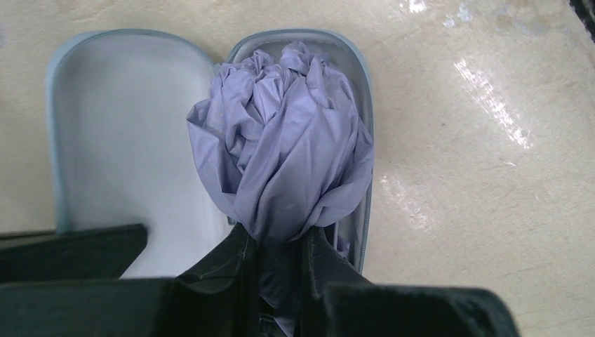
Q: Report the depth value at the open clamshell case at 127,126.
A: 18.3 cm.
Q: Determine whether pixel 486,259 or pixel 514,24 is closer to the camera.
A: Pixel 514,24.
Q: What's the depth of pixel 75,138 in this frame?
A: 18.9 cm.
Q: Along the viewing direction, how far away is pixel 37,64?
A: 18.0 cm.
